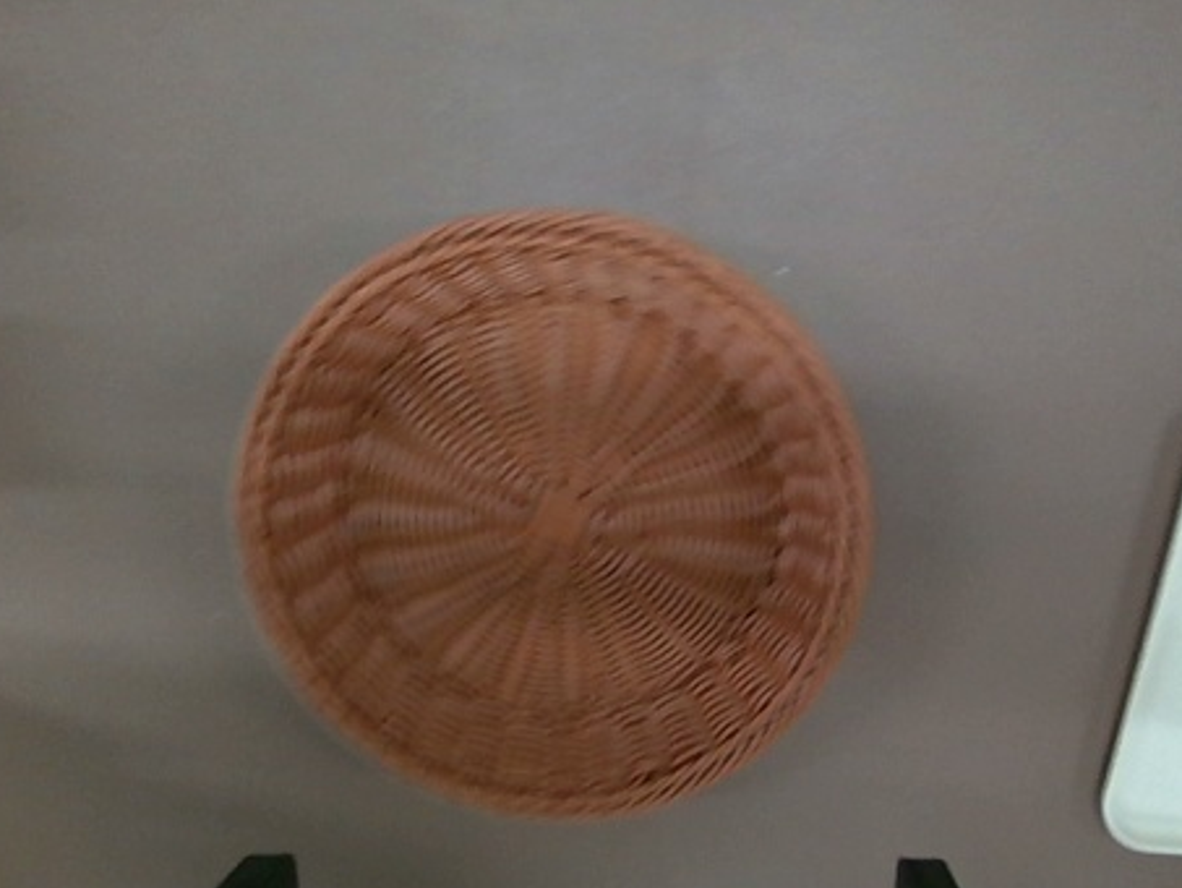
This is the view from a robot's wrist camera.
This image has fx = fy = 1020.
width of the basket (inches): 11.4
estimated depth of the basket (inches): 20.0
